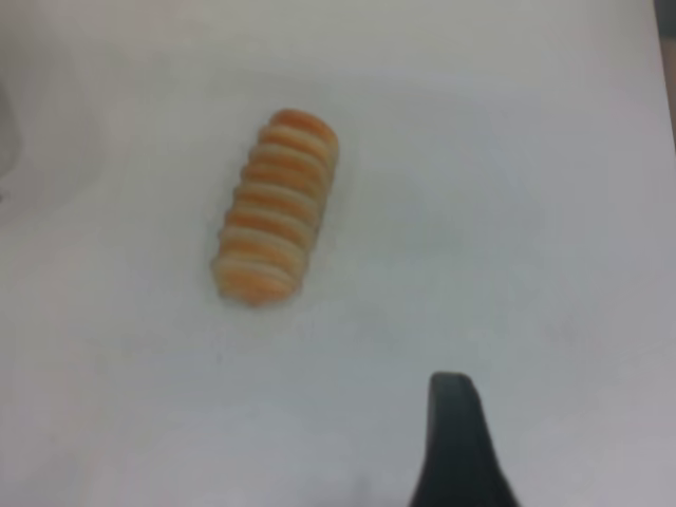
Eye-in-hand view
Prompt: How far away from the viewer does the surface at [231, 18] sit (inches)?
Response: about 20.6 inches

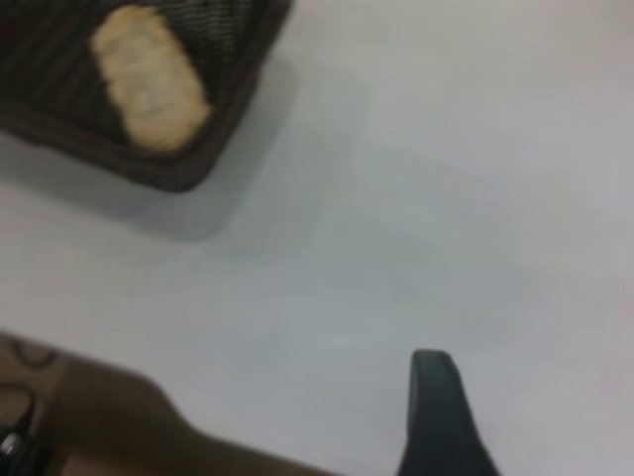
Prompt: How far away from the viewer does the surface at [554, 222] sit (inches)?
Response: about 18.7 inches

